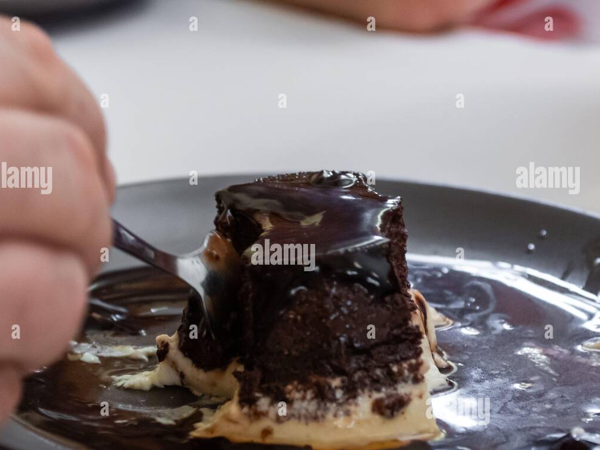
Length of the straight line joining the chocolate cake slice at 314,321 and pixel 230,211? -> 50 mm.
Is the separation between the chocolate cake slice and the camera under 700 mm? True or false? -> True.
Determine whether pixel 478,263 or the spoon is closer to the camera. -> The spoon.
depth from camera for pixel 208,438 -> 337 mm.
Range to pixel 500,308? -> 409 mm.
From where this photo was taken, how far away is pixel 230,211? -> 383 mm.
